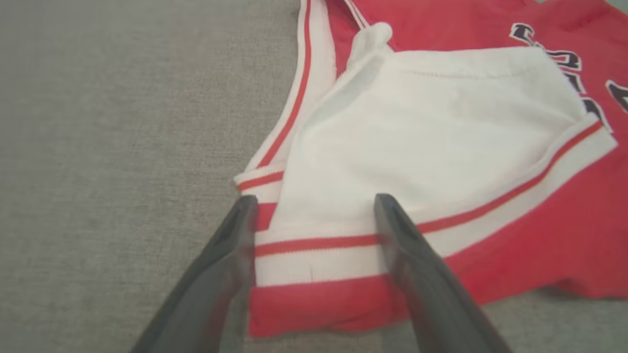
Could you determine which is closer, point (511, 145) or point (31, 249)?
point (31, 249)

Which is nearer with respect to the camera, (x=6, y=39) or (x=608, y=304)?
(x=608, y=304)

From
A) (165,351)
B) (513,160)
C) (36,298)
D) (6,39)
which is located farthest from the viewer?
(6,39)

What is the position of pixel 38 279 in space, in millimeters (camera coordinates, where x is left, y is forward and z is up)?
(95, 99, -35)

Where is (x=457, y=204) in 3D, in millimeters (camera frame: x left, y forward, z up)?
(-56, 113, -11)

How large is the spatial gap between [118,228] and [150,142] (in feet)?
0.14

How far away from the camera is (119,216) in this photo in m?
0.11

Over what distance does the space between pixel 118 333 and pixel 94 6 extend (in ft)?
0.71

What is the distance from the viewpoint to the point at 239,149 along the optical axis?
13.3 centimetres

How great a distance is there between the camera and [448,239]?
10.6cm

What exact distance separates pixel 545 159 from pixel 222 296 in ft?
0.44

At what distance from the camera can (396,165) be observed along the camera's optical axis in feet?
0.40

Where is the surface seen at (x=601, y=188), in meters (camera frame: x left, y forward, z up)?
(-0.126, 0.121, -0.005)

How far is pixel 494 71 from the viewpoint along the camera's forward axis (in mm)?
148

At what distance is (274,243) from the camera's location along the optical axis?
103 mm

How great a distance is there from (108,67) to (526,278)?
22.2 cm

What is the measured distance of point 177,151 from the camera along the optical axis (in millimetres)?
130

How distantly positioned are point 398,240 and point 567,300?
0.281ft

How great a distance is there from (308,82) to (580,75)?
0.18 metres

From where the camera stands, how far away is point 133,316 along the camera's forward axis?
0.310 feet

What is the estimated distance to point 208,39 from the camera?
0.590 feet

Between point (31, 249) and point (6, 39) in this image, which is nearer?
point (31, 249)

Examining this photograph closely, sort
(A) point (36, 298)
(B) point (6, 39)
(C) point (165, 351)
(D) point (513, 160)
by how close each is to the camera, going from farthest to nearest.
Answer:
(B) point (6, 39) → (D) point (513, 160) → (A) point (36, 298) → (C) point (165, 351)
